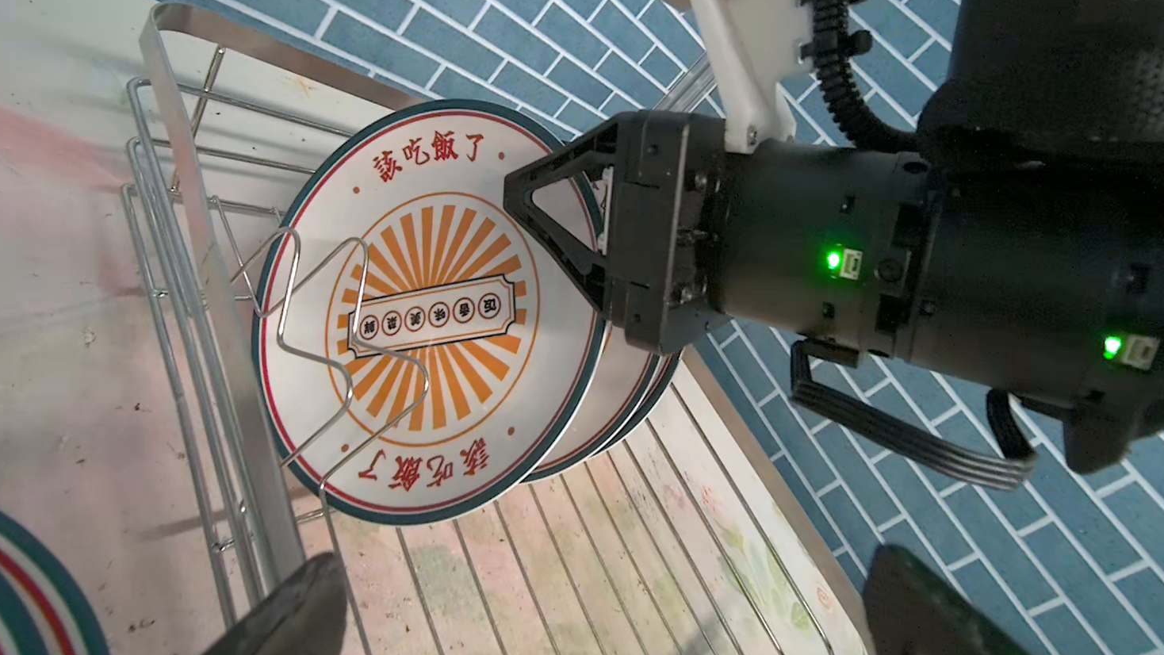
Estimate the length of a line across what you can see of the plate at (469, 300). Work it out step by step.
True size ~ 18.2 cm
Edge pixels: (373, 124), (474, 508)
Size in pixels = sqrt((474 - 373)**2 + (508 - 124)**2) = 397 px
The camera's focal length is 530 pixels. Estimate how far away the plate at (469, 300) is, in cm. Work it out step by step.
Depth = focal length * true size / size in pixels = 530 * 18.2 / 397 = 24.3 cm
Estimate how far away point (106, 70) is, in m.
0.324
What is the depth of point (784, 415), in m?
0.727
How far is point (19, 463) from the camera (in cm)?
19.0
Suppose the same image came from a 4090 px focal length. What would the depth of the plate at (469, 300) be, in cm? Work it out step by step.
Depth = focal length * true size / size in pixels = 4090 * 18.2 / 397 = 187.5 cm
